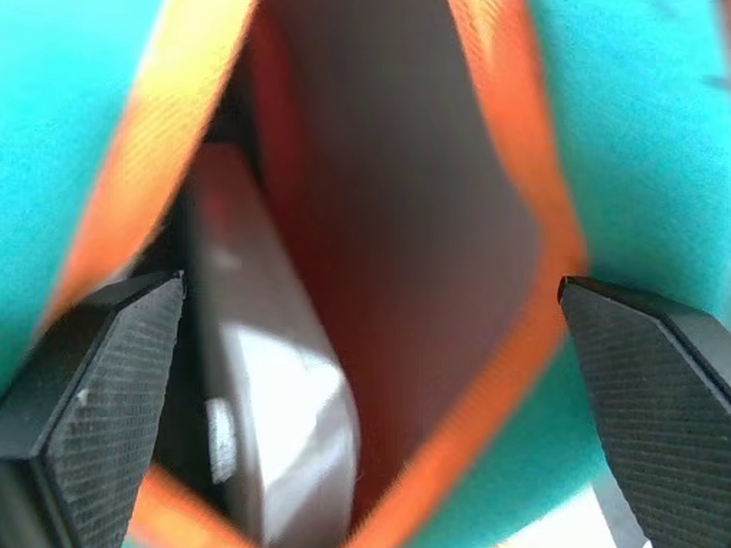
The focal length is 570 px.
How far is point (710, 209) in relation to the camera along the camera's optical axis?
0.269 ft

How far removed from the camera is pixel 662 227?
0.277ft

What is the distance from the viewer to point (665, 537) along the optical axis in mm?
75

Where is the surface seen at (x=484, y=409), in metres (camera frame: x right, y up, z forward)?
(0.022, -0.025, 0.107)

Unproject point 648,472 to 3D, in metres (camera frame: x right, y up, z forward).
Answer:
(0.037, -0.026, 0.077)

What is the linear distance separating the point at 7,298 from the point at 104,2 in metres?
0.04

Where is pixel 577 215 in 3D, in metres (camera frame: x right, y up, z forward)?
(0.034, 0.009, 0.091)

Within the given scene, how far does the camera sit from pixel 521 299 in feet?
0.37

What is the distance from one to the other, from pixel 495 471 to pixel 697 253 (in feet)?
0.18

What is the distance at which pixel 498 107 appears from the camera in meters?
0.09

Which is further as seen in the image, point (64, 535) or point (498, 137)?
point (498, 137)

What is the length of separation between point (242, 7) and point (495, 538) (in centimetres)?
11.1

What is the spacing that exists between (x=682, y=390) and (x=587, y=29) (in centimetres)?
4.9

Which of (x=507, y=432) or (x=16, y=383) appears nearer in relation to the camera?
(x=16, y=383)

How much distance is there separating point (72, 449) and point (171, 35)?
55mm

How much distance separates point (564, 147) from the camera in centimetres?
8.6

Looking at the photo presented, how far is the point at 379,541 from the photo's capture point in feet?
0.43

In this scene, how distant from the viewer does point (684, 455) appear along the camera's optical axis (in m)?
0.07

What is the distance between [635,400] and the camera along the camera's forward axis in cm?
7.9
